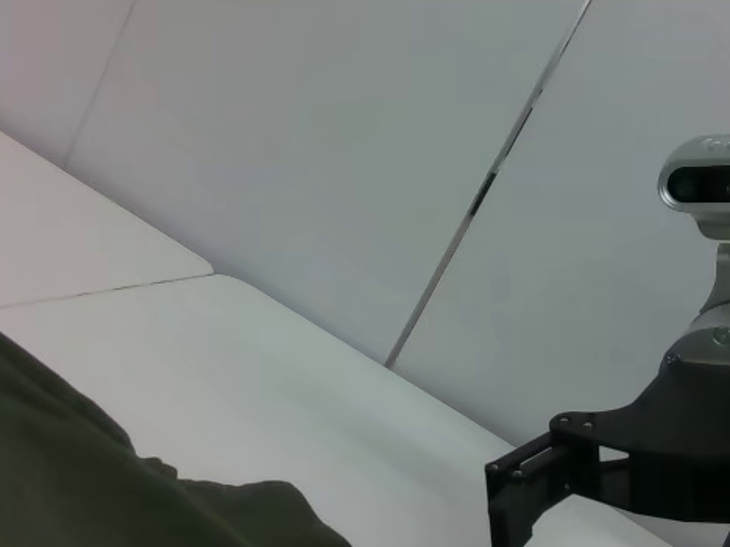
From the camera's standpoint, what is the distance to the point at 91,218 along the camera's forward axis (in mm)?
792

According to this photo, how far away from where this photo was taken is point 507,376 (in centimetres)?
77.7

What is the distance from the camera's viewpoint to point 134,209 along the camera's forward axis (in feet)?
2.831

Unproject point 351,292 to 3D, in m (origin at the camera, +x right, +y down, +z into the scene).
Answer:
(-0.011, 0.016, 0.810)

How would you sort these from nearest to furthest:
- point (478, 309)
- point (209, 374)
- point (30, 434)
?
point (30, 434) < point (209, 374) < point (478, 309)

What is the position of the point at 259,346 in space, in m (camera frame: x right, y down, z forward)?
(-0.079, 0.055, 0.712)

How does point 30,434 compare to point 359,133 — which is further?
point 359,133

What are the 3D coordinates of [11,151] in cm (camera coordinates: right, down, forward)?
(-30.8, -10.6, 84.9)

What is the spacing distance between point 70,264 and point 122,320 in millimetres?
75

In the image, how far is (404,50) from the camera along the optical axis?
2.537ft

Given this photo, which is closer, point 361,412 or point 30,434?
point 30,434

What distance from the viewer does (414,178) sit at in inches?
30.82

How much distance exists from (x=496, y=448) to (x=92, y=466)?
391 millimetres

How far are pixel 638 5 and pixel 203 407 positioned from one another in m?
0.438

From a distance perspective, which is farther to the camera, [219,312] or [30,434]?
[219,312]

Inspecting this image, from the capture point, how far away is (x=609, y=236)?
0.740 m

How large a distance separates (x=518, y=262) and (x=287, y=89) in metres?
0.243

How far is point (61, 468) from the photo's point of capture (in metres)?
0.439

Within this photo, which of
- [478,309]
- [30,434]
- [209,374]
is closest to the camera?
[30,434]

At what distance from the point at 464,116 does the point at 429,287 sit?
14.4cm

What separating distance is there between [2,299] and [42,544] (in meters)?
0.235

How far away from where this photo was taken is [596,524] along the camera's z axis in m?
0.712

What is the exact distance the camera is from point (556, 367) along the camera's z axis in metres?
0.765
